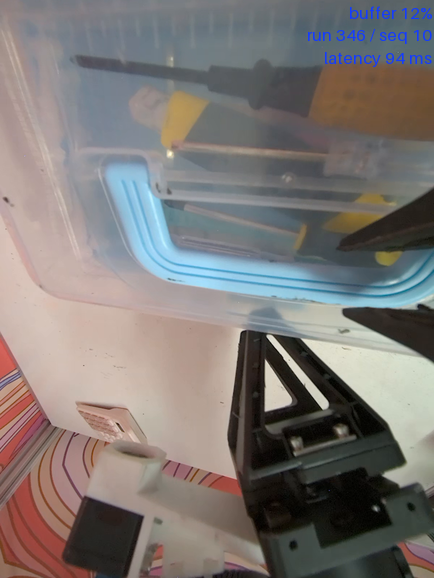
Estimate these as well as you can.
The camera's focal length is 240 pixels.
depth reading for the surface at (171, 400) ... 42 cm
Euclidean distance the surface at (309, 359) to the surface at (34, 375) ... 54 cm
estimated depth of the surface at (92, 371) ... 42 cm
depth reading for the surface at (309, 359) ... 14 cm
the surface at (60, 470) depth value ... 59 cm
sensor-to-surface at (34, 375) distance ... 49 cm
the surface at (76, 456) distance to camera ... 61 cm
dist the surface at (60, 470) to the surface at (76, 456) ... 4 cm
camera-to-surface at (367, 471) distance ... 11 cm
